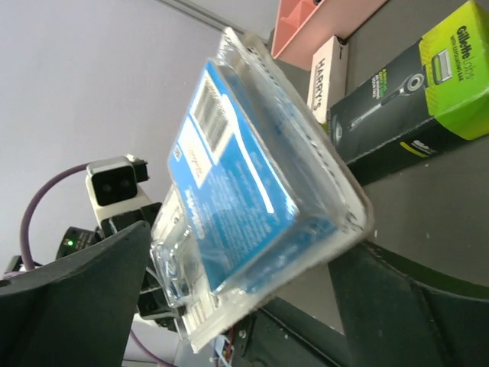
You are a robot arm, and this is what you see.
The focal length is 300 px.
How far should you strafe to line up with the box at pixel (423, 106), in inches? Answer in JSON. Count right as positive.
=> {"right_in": 6.4}
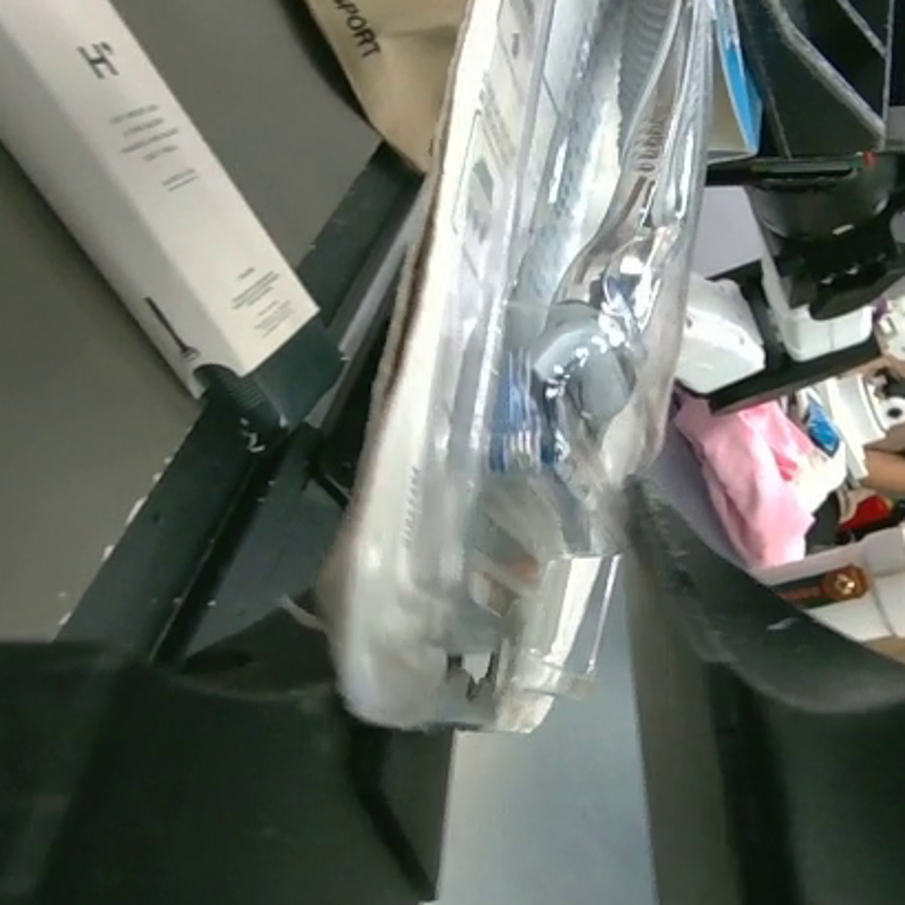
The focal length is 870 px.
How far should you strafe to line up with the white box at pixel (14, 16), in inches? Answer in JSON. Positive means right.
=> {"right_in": -7.0}
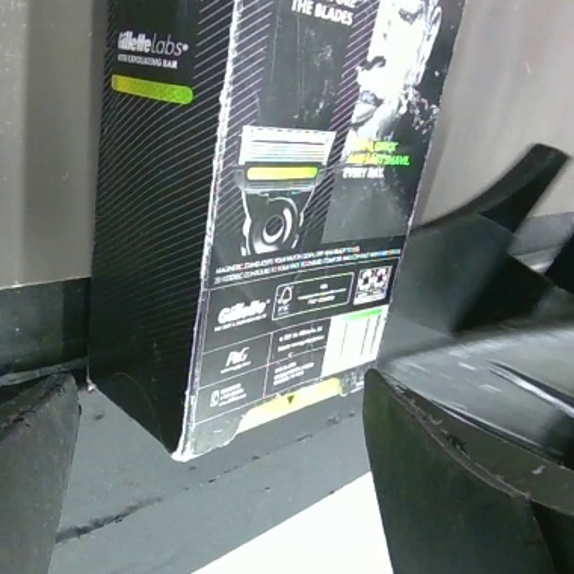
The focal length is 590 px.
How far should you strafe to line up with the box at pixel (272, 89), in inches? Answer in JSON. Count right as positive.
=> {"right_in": 0.5}
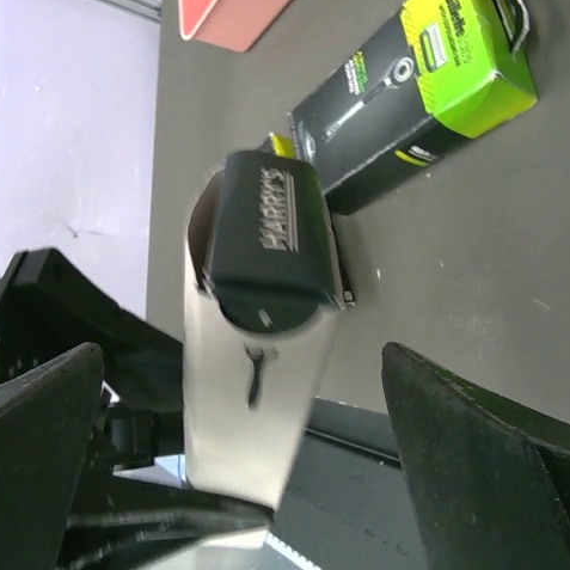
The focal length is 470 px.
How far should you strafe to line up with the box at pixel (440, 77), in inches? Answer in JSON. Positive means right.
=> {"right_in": 5.0}
